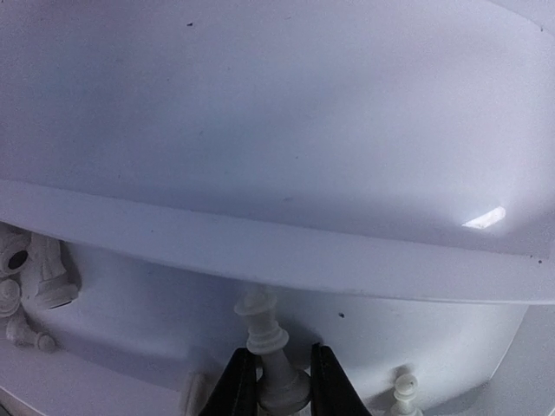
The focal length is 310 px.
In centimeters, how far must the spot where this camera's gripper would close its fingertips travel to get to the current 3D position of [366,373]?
3.2

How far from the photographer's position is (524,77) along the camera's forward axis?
68mm

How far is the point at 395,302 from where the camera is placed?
8.9cm

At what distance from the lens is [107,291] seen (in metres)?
0.097

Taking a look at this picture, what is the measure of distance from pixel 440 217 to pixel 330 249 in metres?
0.034

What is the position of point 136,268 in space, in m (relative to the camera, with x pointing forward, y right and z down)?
(0.094, -0.047, 0.020)

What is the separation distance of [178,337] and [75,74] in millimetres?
97

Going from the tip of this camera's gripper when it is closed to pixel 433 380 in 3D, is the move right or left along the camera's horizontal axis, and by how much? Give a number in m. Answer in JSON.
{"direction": "right", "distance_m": 0.060}

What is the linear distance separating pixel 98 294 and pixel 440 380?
0.449 ft

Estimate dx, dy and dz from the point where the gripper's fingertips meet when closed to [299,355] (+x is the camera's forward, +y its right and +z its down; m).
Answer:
(0.002, 0.006, 0.000)

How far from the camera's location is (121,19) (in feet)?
0.240

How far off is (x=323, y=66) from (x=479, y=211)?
0.063 metres

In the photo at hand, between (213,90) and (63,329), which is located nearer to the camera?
(213,90)

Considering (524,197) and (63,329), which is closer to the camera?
(524,197)

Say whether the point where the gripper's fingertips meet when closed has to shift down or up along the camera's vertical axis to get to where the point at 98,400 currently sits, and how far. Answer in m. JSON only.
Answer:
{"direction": "down", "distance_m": 0.026}

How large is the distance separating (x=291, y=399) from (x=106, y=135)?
0.100m

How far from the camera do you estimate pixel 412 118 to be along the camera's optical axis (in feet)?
0.248

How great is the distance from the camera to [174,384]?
4.17 inches

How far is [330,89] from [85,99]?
75mm

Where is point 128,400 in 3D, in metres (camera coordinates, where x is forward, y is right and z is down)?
(0.096, -0.060, 0.077)

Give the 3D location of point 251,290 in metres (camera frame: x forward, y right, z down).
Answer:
(0.091, -0.008, 0.025)

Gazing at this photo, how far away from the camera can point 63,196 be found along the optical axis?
3.43 inches

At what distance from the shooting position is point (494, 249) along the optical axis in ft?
0.272

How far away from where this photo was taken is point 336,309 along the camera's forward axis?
0.091 metres

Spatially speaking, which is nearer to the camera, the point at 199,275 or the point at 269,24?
the point at 269,24
